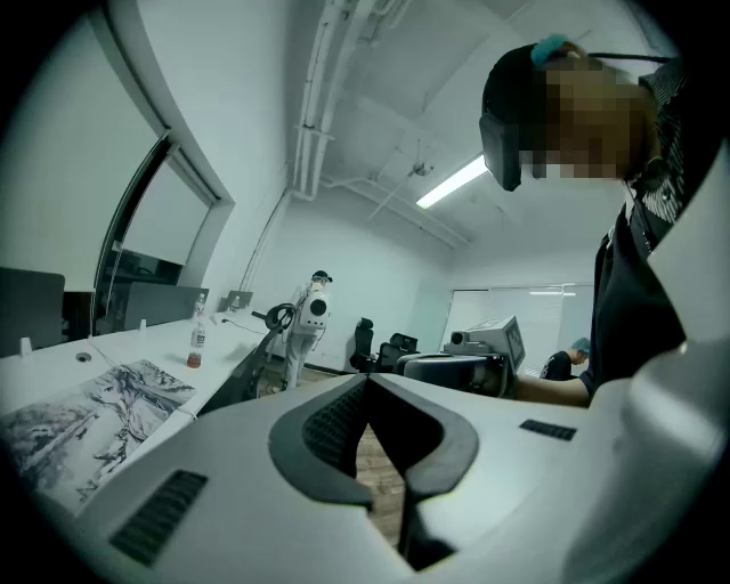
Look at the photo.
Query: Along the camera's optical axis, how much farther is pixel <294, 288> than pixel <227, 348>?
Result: ~5.5 feet
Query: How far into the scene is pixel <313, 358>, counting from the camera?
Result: ~8.6 feet
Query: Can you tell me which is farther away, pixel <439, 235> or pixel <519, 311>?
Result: pixel <439, 235>
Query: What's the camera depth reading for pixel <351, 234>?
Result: ~9.3 feet
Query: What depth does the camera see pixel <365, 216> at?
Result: ~9.6 feet
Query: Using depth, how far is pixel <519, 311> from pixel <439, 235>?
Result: ~6.7 feet
